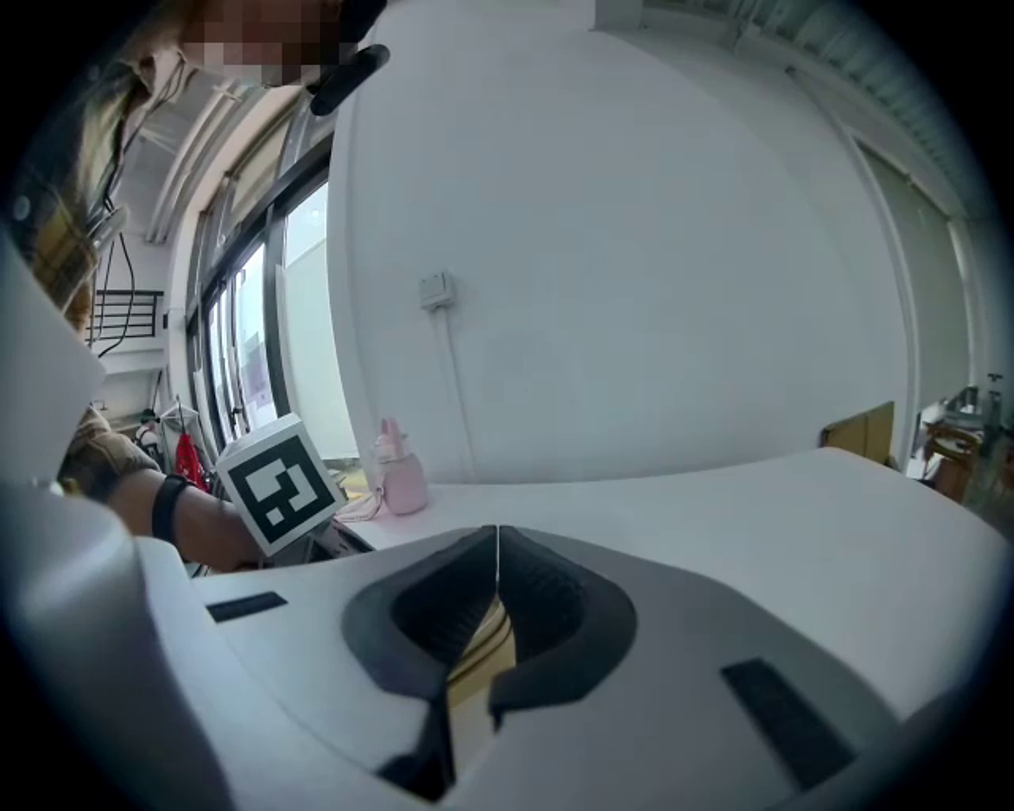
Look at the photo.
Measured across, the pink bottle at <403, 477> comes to 8.0 centimetres.
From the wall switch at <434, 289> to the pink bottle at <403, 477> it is 44.7 centimetres.
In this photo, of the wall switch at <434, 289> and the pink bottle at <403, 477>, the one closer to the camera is the pink bottle.
